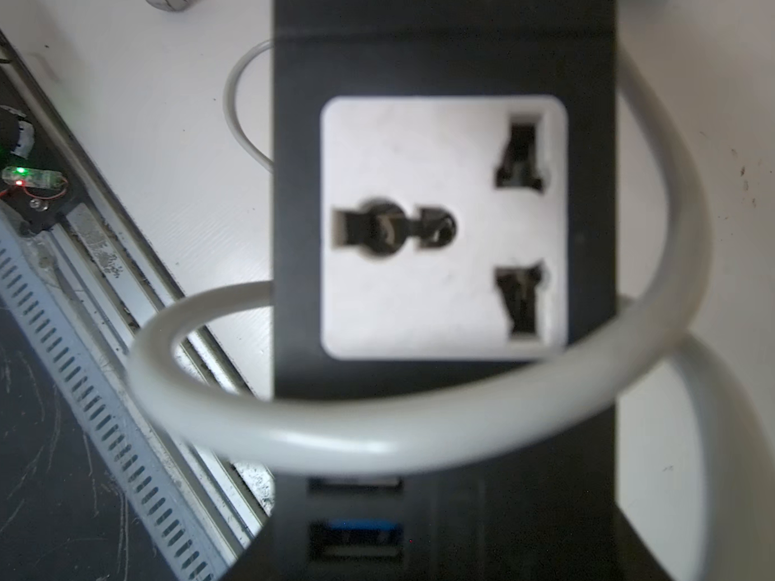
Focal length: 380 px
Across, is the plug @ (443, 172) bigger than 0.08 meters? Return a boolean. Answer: false
